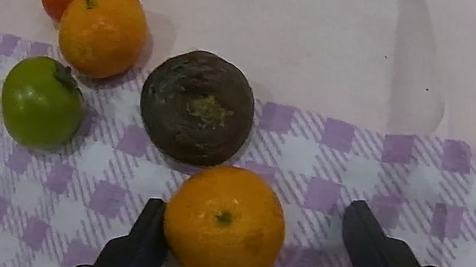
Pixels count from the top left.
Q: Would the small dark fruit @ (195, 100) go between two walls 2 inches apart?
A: yes
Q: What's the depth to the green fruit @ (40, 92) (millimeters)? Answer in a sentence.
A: The camera sees the green fruit @ (40, 92) at a depth of 112 millimeters.
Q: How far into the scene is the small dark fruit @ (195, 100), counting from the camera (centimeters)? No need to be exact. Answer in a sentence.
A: Relative to the camera, the small dark fruit @ (195, 100) sits at a depth of 12 centimeters.
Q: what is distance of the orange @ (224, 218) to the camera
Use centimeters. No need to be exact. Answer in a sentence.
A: Measured from the camera, the orange @ (224, 218) is 10 centimeters away.
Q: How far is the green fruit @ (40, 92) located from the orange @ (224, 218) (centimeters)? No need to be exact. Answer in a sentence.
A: From the green fruit @ (40, 92) to the orange @ (224, 218) it is 8 centimeters.
